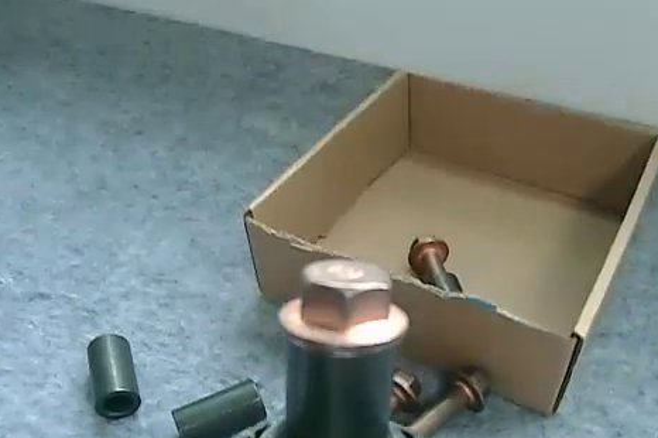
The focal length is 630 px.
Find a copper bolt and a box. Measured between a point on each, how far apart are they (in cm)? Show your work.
Copper bolt: pixel (343, 308), depth ≈ 9.6 cm
Box: pixel (497, 348), depth ≈ 25.2 cm
Difference across the image ≈ 5.6 cm
Depth difference = 25.2 - 9.6 = 15.6 cm
Distance = √(difference across the image² + depth difference²) = √(5.6² + 15.6²) = 16.6 cm
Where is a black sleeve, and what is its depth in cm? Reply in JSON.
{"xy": [332, 418], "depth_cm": 10.3}
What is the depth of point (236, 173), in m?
0.392
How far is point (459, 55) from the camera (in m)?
0.455
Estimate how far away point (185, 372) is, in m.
0.284
